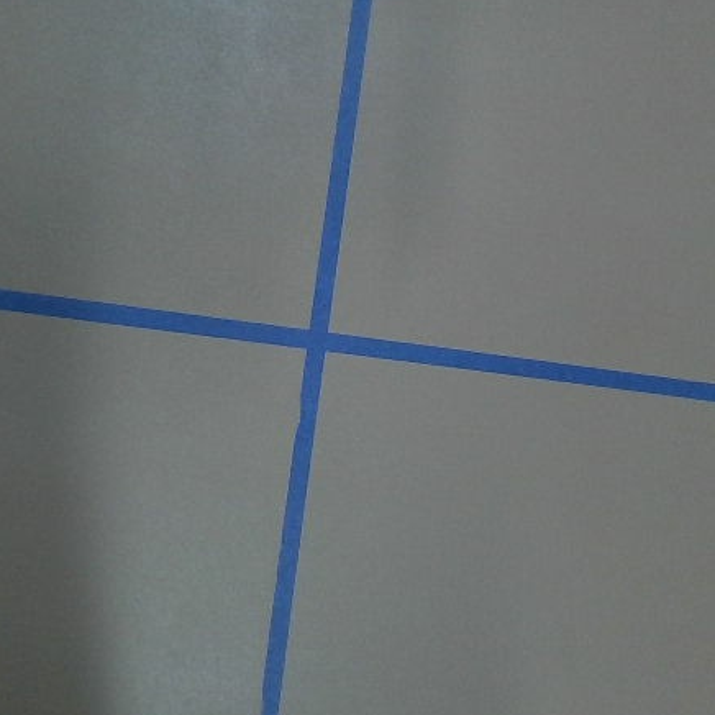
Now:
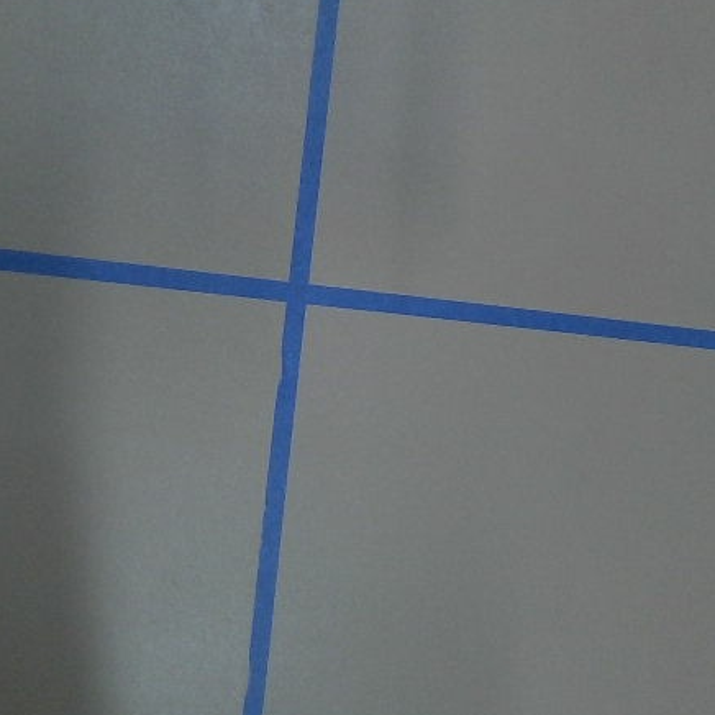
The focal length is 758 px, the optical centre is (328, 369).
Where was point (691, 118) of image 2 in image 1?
[695, 180]
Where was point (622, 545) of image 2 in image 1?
[623, 588]
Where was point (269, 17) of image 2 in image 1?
[297, 78]
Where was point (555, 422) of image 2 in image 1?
[560, 468]
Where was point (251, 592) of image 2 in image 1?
[266, 628]
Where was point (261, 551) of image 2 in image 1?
[276, 589]
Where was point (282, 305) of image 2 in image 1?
[303, 352]
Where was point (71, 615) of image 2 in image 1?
[91, 648]
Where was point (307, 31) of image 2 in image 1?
[332, 92]
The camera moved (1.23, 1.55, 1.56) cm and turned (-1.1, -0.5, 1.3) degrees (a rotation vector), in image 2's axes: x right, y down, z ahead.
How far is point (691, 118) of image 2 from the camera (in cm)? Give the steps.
Same point in image 1: (695, 180)
Lens distortion: small
Corrected for the turn = (695, 180) rotated by (1.1, 0.5, -1.3) degrees = (701, 155)
Parallax in y = 155 − 118 = 37 px
Pixels from centre = 155 − 369 = -214 px
Depth = (focal length × move down − pixels from centre × move ahead) ÷ parallax = (758 × 1.55 − (-214) × 1.56) ÷ 37 = (1174.9 − (-333.84)) ÷ 37 = 1508.74 ÷ 37 = 40.8 cm
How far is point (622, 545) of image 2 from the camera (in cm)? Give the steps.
Same point in image 1: (623, 588)
Lens distortion: small
Corrected for the turn = (623, 588) rotated by (1.1, 0.5, -1.3) degrees = (634, 566)
Parallax in y = 566 − 545 = 21 px
Pixels from centre = 566 − 369 = 197 px
Depth = (focal length × move down − pixels from centre × move ahead) ÷ parallax = (758 × 1.55 − 197 × 1.56) ÷ 21 = (1174.9 − 307.32) ÷ 21 = 867.58 ÷ 21 = 41.3 cm
